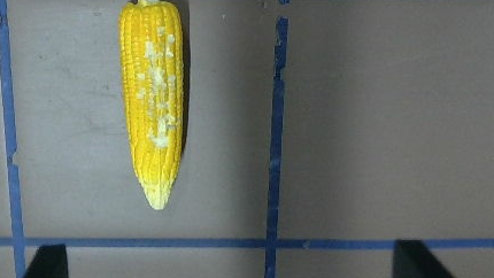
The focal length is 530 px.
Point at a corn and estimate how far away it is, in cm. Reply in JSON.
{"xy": [149, 24], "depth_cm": 40.7}
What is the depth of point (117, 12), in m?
0.45
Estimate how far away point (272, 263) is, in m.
0.51
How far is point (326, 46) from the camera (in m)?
0.46
